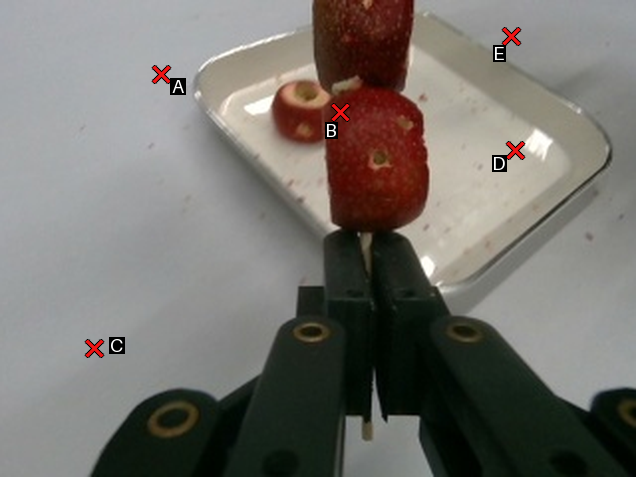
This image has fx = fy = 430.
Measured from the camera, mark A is 8.6 inches away.
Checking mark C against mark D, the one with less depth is mark C.
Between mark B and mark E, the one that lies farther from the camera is mark E.
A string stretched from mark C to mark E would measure 11.7 inches.
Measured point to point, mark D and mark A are 7.1 inches apart.
